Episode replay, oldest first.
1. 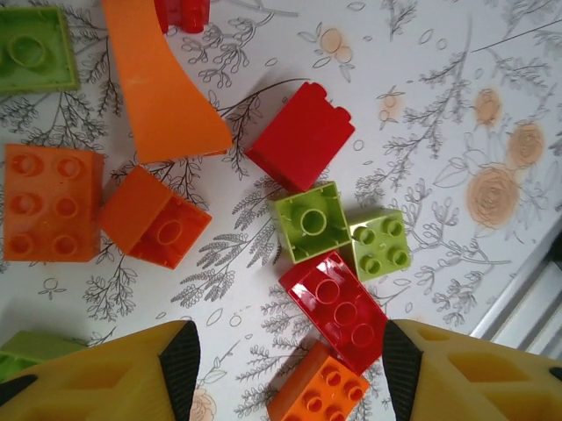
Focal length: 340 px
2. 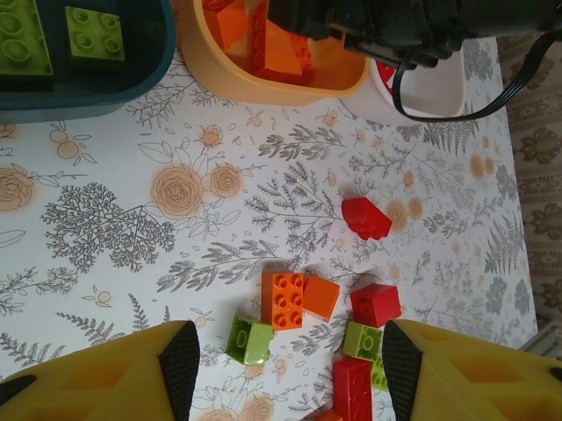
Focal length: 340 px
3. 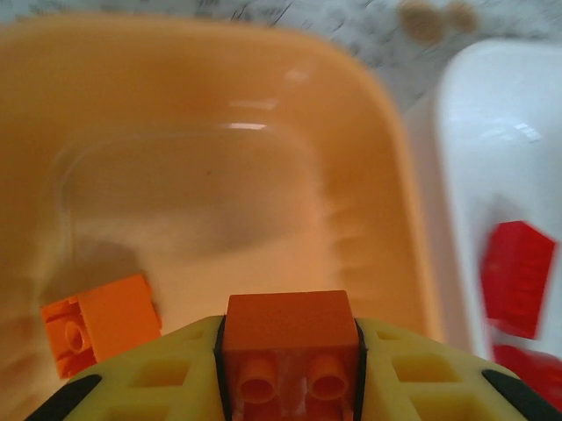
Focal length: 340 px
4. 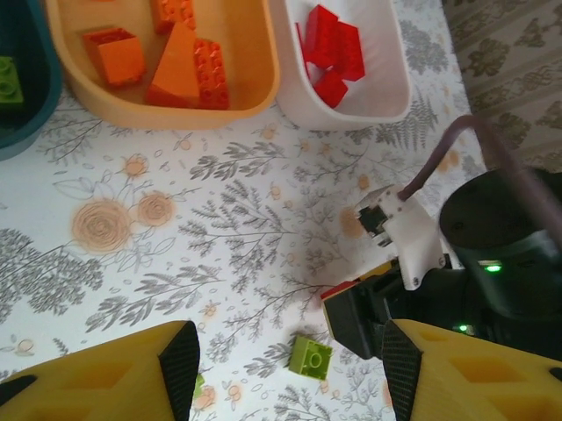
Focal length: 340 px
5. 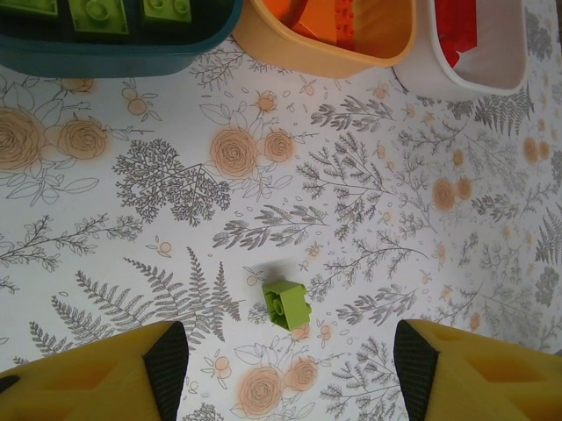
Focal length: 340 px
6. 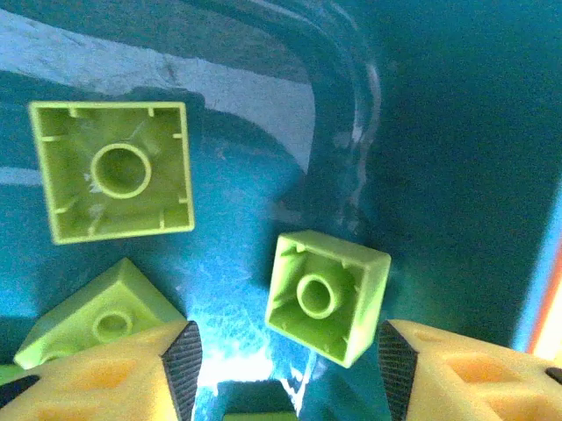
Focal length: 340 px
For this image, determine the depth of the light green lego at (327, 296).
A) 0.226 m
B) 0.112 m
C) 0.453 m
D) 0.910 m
B
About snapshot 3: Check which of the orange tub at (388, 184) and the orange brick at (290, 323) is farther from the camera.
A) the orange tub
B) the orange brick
A
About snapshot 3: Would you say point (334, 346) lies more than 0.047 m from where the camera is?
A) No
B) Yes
B
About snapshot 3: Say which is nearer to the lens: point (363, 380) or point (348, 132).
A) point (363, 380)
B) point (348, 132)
A
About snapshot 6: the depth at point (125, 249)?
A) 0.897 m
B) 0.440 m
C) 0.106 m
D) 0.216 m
C
